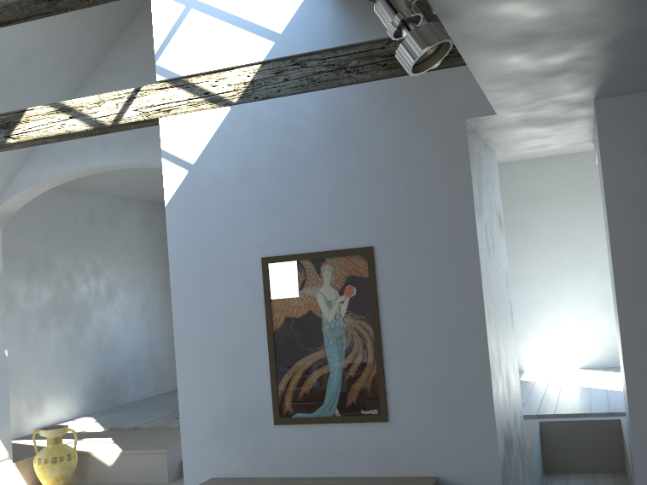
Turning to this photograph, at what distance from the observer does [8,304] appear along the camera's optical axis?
884cm

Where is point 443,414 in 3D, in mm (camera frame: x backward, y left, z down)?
(-4393, -698, 1000)

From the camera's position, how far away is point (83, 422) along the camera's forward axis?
932cm

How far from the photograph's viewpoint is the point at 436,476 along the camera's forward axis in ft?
14.4

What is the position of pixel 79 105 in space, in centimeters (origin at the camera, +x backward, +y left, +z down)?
(-534, 171, -96)

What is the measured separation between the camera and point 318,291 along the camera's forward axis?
184 inches

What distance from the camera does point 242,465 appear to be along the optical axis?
481cm

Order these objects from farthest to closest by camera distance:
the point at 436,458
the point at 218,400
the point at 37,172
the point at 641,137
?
the point at 37,172 → the point at 218,400 → the point at 436,458 → the point at 641,137

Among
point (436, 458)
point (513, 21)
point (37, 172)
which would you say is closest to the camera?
point (513, 21)

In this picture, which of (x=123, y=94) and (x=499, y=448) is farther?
(x=123, y=94)

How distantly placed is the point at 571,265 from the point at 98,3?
844cm

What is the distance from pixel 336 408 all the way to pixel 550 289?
653 centimetres

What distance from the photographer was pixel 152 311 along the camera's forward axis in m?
11.6

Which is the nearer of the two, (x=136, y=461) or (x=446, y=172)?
(x=446, y=172)

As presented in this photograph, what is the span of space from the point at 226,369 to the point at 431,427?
1356mm

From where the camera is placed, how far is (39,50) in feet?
20.2

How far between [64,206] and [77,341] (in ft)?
5.77

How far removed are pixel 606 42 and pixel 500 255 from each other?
2450 millimetres

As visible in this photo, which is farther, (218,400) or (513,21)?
(218,400)

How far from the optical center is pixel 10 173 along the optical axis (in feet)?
22.9

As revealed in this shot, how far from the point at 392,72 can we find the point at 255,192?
1.14 m

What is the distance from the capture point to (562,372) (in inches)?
392

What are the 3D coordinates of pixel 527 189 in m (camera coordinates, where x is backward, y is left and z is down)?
(-10.51, -2.86, -0.75)
